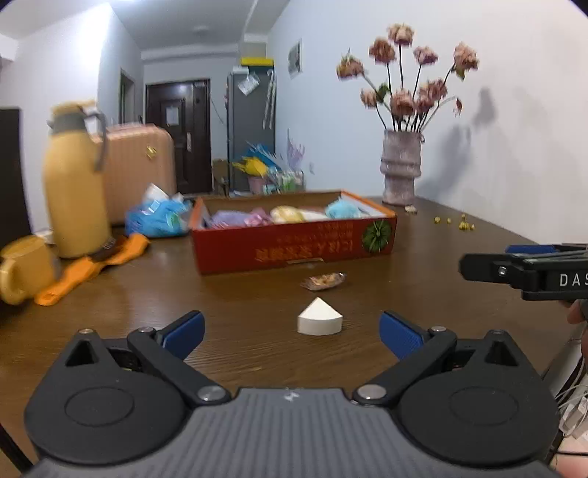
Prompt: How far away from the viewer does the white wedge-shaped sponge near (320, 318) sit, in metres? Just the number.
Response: 0.267

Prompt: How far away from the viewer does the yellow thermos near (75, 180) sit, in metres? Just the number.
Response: 0.392

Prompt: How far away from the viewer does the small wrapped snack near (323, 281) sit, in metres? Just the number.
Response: 0.353

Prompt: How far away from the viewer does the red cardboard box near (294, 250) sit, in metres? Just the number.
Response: 0.407

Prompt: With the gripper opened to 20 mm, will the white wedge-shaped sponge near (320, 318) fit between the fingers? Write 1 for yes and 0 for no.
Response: 0

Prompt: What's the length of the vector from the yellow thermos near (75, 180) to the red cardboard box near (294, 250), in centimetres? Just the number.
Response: 43.8

